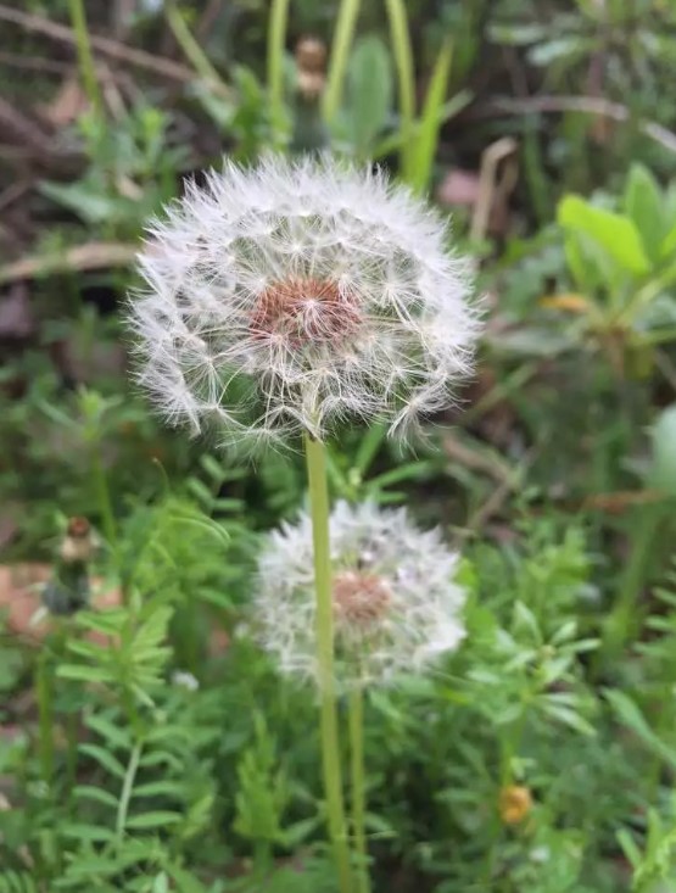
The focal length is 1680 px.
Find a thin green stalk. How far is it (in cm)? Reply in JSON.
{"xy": [358, 786], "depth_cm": 32.3}
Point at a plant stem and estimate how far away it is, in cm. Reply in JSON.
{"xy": [631, 585], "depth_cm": 40.9}
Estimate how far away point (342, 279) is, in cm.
29.8
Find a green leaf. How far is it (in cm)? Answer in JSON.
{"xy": [368, 91], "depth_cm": 49.0}
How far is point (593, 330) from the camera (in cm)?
47.1
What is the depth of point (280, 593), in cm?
33.3
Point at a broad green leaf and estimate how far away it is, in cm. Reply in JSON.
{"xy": [430, 121], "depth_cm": 46.9}
